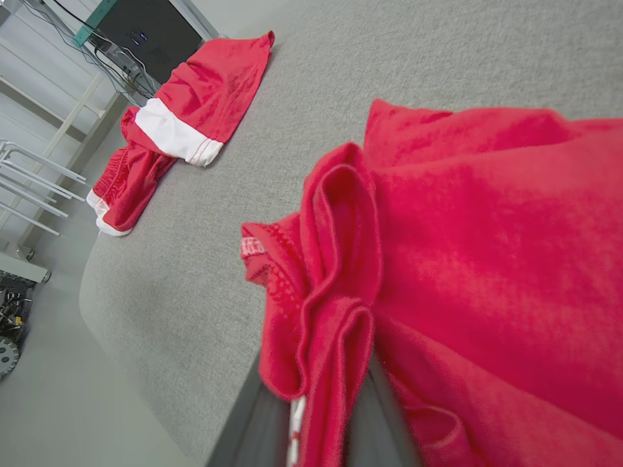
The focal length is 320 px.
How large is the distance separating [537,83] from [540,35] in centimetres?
2.8

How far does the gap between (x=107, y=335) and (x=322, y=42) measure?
30.2cm

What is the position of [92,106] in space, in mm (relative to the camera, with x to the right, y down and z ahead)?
(-1530, -891, 2281)

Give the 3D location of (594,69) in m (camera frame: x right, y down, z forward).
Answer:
(0.101, -0.059, 0.114)

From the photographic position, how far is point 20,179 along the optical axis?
214.2cm

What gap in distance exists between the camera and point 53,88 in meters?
2.25

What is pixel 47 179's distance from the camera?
7.539 ft

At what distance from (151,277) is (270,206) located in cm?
13.7

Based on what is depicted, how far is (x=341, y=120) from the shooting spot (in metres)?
0.19

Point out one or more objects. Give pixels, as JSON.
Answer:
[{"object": "red numbered jersey", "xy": [512, 259]}]

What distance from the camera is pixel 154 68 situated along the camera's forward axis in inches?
64.41

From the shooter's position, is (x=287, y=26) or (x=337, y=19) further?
(x=287, y=26)

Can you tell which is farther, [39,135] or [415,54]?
[39,135]

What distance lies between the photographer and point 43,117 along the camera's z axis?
7.364ft

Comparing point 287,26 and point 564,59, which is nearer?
point 564,59

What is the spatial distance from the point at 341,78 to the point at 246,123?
0.309ft

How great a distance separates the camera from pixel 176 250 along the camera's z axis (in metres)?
0.25

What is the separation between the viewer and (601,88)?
109 mm
